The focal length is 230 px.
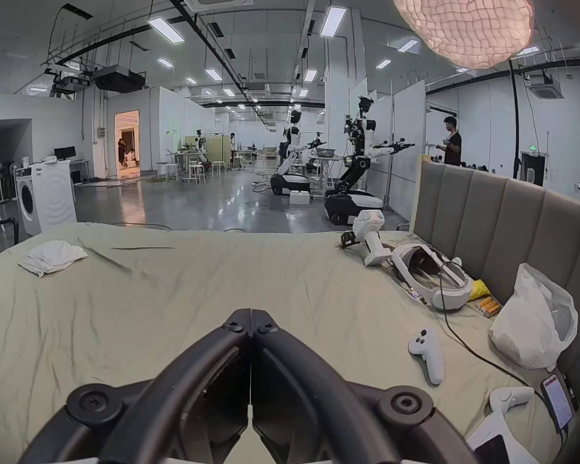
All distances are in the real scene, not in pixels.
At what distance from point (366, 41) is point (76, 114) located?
922.1 centimetres

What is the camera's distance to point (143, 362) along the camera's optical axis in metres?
0.31

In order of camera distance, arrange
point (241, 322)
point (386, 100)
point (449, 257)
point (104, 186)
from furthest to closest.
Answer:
point (104, 186) → point (386, 100) → point (449, 257) → point (241, 322)

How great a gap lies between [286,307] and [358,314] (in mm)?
179

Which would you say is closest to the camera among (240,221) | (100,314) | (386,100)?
(100,314)

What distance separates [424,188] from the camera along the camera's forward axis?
3.052 feet

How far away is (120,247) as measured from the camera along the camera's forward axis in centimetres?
71.8

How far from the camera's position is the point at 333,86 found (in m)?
5.07

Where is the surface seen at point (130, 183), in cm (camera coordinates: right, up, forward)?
(-416.8, 123.3, 482.7)

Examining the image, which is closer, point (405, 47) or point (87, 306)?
point (87, 306)

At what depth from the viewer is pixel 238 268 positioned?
2.256 feet

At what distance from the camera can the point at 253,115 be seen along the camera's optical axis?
20.924 ft

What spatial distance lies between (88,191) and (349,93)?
23.821 feet

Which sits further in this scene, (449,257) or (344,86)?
(344,86)

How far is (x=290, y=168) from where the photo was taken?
441.9 cm

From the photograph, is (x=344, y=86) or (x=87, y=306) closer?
(x=87, y=306)

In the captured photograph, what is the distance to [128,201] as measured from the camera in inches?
130.79

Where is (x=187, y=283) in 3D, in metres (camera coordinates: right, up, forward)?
(-0.282, -0.151, 0.576)

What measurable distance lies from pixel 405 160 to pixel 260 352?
10.639ft

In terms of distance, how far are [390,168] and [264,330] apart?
369.2 centimetres

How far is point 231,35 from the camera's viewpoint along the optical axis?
4.81m

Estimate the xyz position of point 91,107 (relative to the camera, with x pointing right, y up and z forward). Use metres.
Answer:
(-6.033, 3.803, 4.309)

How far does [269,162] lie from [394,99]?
4390 millimetres
